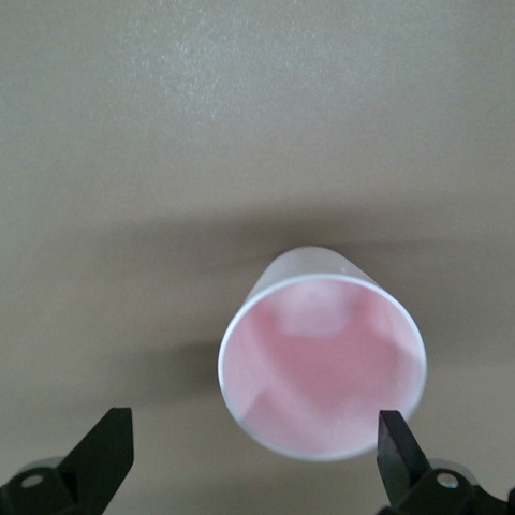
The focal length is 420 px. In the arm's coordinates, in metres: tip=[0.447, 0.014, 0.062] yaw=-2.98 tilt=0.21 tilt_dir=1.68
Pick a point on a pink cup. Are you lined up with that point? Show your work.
Pink cup: pixel (319, 381)
Going straight down, the gripper lands at: (257, 419)
Gap right in the image: about 0.027 m
Gap up in the image: about -0.004 m
Image right, in the arm's axes = (cos(yaw), sin(yaw)) = (cos(-2.98), sin(-2.98)) = (-0.987, -0.161)
Image up, in the arm's axes = (-sin(yaw), cos(yaw)) = (0.161, -0.987)
Move = gap right * image right + gap up * image up = 0.027 * (-0.987, -0.161) + (-0.004) * (0.161, -0.987) = (-0.027, 0.000) m
Goal = tip + move = (0.447, 0.014) + (-0.027, 0.000) = (0.420, 0.014) m
Length of the move = sqrt((-0.027)^2 + 0.000^2) = 0.027 m
Lined up (within 0.02 m)? 0.027 >= 0.02, so no
